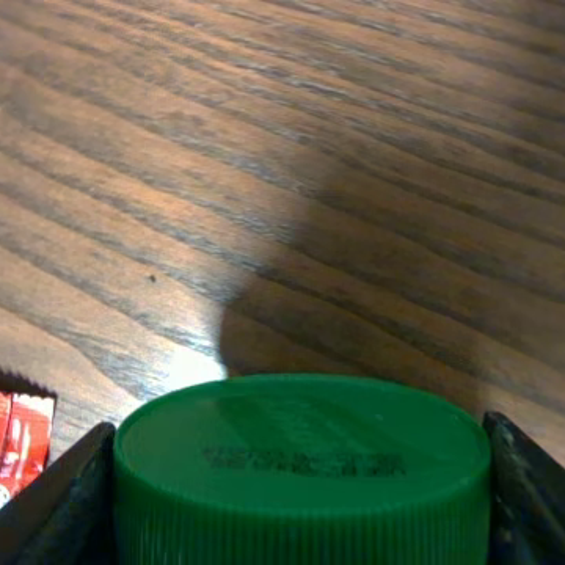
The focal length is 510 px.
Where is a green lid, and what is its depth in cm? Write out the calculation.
Position in the image: (286, 470)
Opposite edges: (116, 470), (488, 470)
Size in pixels = 488 − 116 = 372 px
Real size ≈ 5.9 cm
Depth = focal length × real size / size in pixels = 510 × 5.9 / 372 = 8.1 cm
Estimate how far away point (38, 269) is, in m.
0.14
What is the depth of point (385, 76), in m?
0.12
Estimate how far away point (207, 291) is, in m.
0.13
